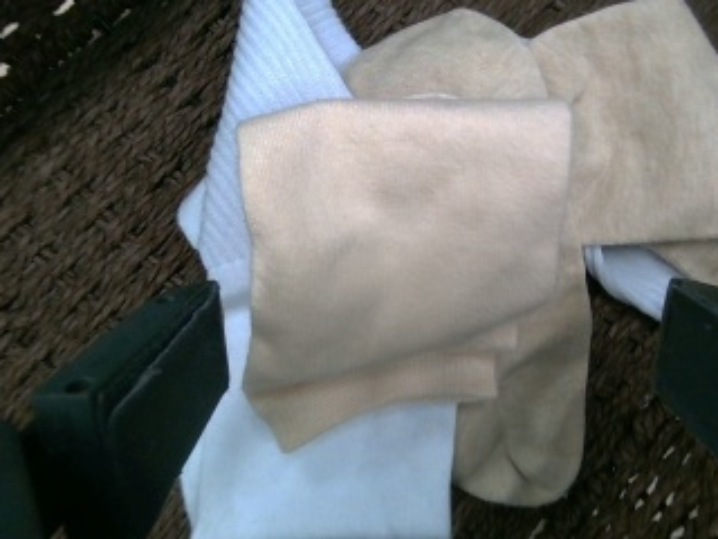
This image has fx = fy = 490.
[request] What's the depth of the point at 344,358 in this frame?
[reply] It's 13.2 cm away.
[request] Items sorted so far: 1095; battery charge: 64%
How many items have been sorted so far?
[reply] 1095 items
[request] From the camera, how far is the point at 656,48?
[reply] The camera is 15.5 cm from the point at 656,48.
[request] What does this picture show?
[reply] It shows beige and white socks lying on a dark brown woven surface, with black gripper jaws on either side.
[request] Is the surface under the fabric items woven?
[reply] Yes, it has a woven texture.
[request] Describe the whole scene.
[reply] Several beige and white socks are piled on a dark brown woven surface that looks like wicker. A folded light beige one lies on top, partly covering a white one with a ribbed cuff. Black gripper jaws reach in from the left and right edges.
